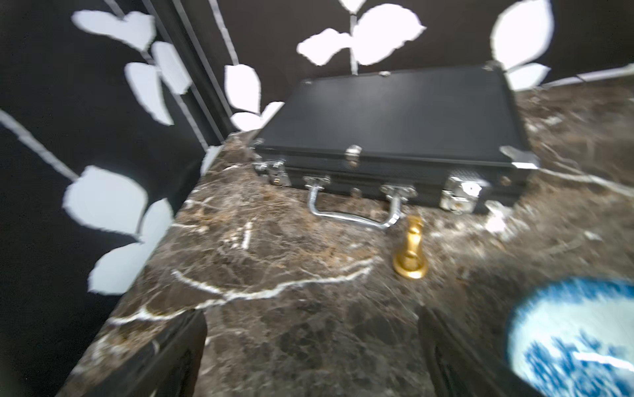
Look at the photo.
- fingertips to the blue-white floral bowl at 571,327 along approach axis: 2 centimetres
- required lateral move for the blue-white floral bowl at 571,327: Right
